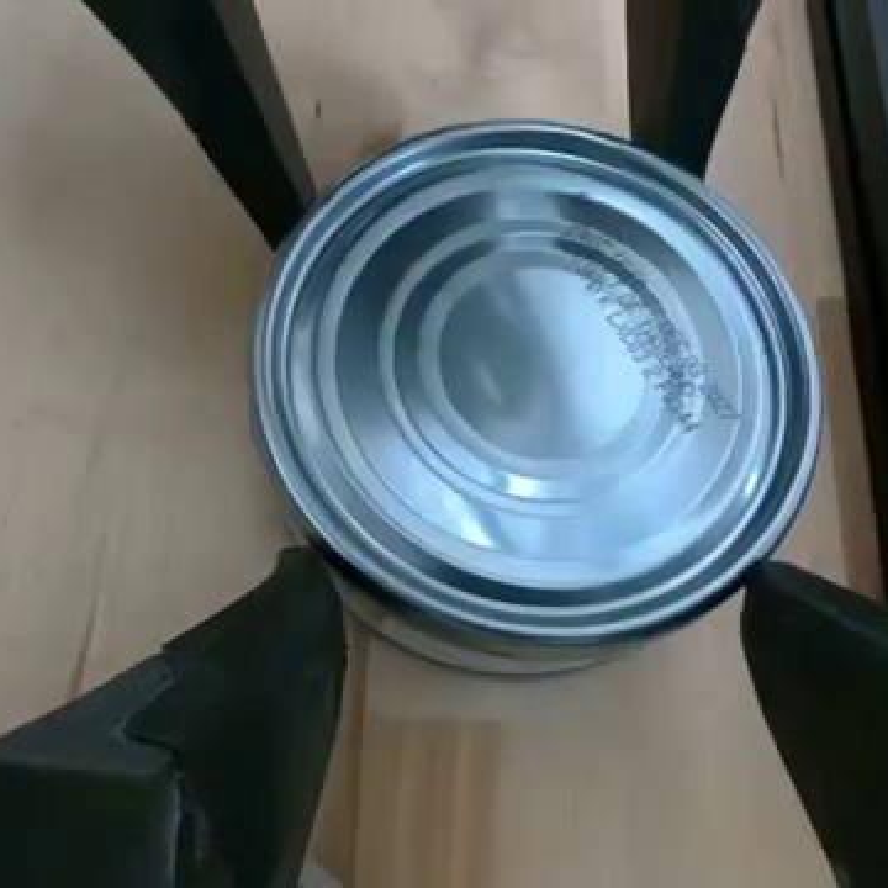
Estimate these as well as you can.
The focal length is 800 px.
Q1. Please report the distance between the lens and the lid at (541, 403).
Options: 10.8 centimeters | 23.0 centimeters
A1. 10.8 centimeters

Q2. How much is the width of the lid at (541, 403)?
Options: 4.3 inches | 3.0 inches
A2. 3.0 inches

